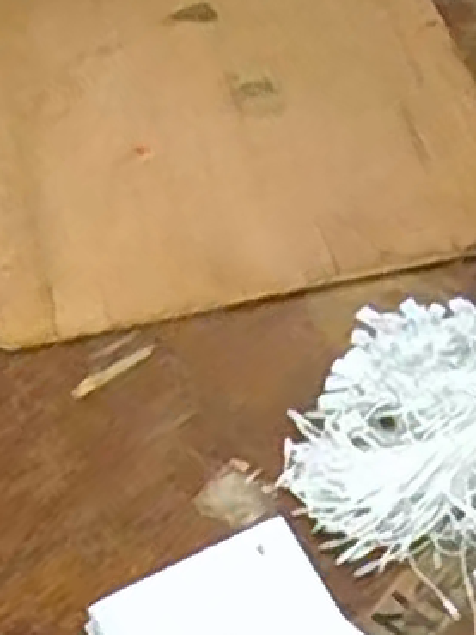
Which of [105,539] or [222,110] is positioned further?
[222,110]

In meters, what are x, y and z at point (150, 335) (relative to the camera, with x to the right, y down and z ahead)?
(-0.036, 0.008, 0.481)

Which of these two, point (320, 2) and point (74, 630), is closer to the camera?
point (74, 630)

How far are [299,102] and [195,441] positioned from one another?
202 millimetres

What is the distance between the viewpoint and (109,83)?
591 mm

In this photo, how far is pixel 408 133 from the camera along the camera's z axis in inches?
21.53

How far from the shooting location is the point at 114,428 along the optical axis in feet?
1.469

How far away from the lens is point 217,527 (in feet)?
1.364

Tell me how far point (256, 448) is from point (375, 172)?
0.525 ft

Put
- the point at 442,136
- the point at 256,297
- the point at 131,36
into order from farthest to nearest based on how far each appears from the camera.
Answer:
the point at 131,36 → the point at 442,136 → the point at 256,297

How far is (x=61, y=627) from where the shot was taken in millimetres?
396

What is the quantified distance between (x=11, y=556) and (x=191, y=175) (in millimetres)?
205

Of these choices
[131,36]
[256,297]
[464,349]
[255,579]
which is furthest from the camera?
[131,36]

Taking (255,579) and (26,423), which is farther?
(26,423)

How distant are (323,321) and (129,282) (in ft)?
0.284

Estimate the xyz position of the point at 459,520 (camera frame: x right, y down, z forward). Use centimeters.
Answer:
(7.9, 7.2, 39.8)

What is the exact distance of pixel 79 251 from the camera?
0.512 m

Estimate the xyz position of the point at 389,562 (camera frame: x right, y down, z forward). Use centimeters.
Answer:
(5.4, 8.7, 39.9)

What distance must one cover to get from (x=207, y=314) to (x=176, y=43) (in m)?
0.186

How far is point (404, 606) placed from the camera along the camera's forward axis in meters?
0.387

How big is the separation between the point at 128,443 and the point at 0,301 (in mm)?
97

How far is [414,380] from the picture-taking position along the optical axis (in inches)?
17.04

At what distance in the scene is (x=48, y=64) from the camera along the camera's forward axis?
1.975ft
